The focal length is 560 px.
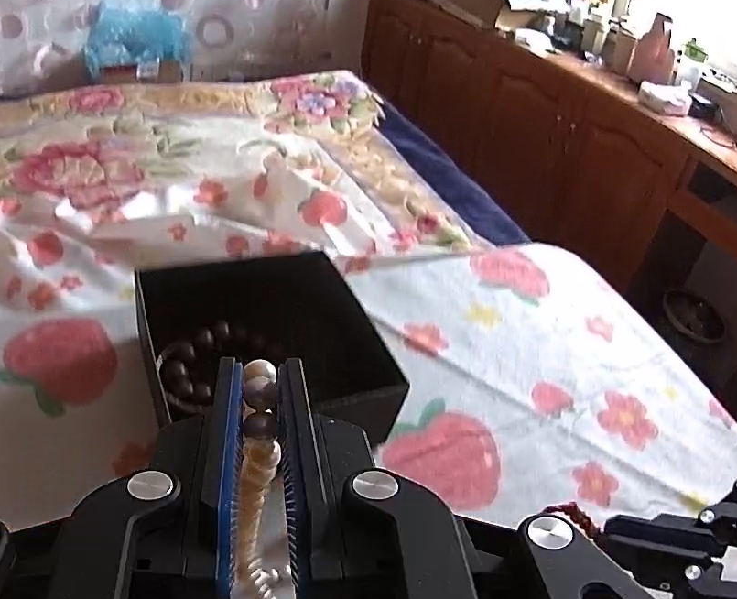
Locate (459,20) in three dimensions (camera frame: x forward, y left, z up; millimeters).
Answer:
(1766, -347, 943)

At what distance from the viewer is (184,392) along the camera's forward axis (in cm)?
31.3

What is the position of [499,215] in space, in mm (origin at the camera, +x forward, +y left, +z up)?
(1172, -282, 171)

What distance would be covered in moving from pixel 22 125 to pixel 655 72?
1.728m

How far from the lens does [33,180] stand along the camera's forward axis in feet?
3.022

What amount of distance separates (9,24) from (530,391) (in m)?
1.993

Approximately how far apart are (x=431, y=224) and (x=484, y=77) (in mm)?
921

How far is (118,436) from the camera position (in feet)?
0.960

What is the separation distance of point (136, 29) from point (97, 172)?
1.056 metres

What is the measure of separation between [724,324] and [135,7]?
7.497ft

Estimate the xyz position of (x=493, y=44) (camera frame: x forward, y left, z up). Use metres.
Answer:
(1.671, -0.433, 0.806)

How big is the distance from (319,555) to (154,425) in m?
0.264

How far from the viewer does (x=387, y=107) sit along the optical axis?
1467 mm

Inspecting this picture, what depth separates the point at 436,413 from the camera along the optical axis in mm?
364

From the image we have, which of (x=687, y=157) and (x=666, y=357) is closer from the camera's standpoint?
(x=666, y=357)

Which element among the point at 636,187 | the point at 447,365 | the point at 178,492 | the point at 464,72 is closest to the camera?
the point at 178,492

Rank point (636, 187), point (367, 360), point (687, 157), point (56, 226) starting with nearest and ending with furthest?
point (367, 360)
point (56, 226)
point (687, 157)
point (636, 187)

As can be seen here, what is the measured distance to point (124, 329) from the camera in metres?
0.354

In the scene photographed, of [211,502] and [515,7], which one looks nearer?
[211,502]

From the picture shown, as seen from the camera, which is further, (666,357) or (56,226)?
(56,226)

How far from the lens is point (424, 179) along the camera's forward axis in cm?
123.3

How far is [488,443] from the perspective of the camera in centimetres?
35.3

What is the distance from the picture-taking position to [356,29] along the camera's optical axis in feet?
7.216
